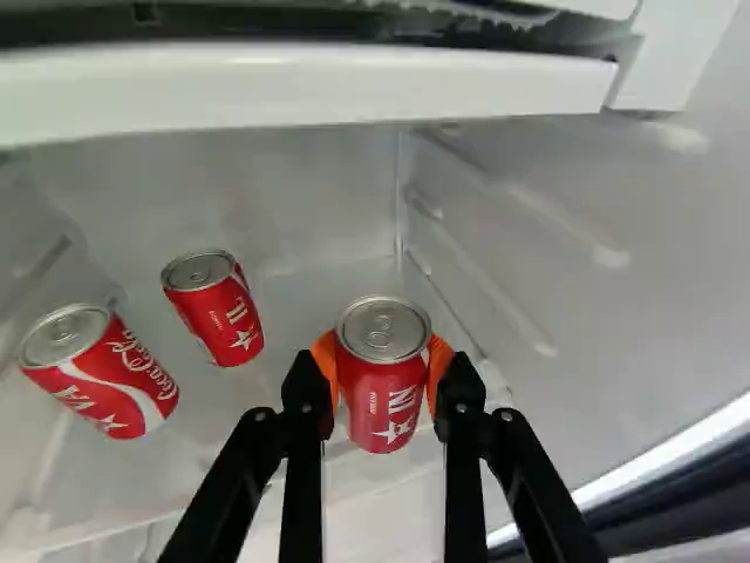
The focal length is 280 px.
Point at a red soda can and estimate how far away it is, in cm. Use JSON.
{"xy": [204, 284], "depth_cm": 22.3}
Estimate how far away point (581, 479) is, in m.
0.213
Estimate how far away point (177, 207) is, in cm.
37.2
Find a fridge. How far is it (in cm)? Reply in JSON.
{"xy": [527, 169], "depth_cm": 19.9}
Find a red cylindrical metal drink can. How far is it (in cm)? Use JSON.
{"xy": [383, 331], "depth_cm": 17.7}
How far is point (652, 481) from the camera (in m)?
0.163
